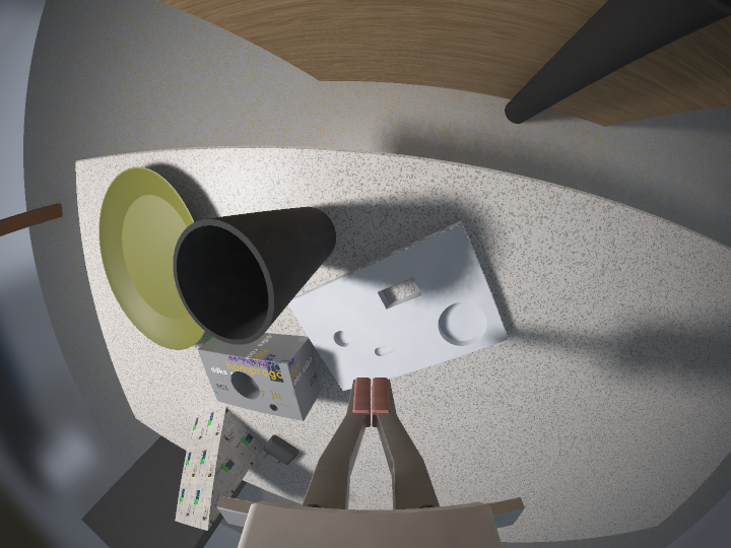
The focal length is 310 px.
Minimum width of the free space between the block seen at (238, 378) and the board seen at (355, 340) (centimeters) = 0.6
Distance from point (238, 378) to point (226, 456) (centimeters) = 13.6
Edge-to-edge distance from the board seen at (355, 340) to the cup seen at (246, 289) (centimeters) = 1.6
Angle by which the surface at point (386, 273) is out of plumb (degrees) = 90
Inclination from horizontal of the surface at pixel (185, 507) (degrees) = 62
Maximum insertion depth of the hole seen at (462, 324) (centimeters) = 0.8
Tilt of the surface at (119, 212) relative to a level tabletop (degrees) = 30
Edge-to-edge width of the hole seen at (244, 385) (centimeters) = 3.2
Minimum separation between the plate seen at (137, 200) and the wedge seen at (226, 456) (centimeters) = 10.0
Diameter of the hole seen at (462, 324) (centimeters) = 3.8
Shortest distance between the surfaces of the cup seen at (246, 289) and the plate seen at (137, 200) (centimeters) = 7.0
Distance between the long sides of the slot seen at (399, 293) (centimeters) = 1.5
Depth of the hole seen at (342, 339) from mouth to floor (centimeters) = 0.6
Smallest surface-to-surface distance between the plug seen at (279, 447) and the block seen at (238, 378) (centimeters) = 8.6
